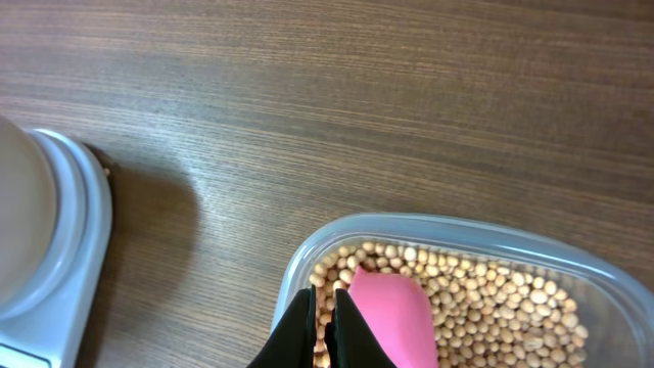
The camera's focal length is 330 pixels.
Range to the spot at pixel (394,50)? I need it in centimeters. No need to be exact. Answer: 24 centimeters.
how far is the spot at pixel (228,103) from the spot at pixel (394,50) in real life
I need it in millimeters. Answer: About 135 millimeters.
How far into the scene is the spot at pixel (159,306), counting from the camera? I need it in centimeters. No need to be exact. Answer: The camera is 24 centimeters from the spot at pixel (159,306).
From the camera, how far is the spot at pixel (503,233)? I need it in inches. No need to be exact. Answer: The spot at pixel (503,233) sits about 6 inches away.
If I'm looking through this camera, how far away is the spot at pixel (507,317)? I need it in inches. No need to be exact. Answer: It's 7 inches away.
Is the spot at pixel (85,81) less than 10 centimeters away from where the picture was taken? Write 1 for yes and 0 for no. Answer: 0
